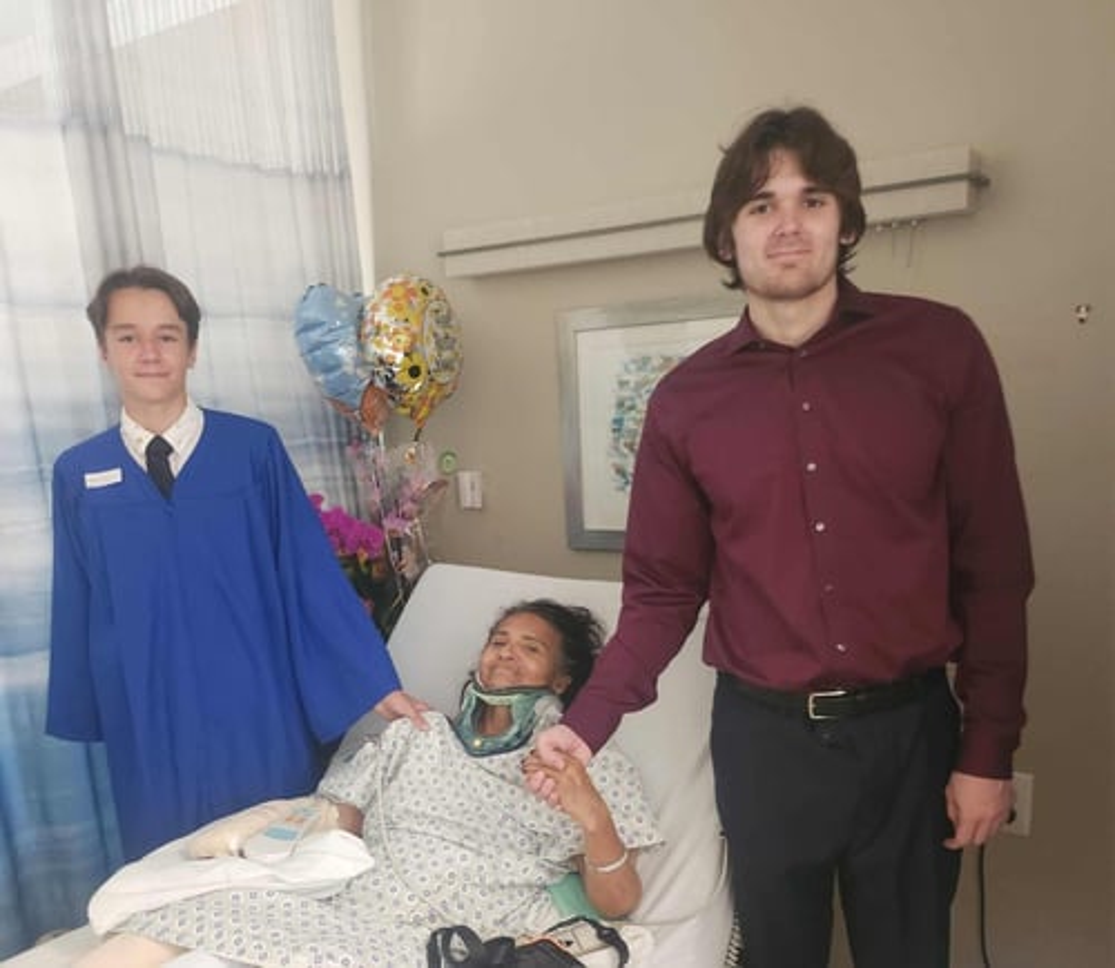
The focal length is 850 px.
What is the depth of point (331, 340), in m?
2.086
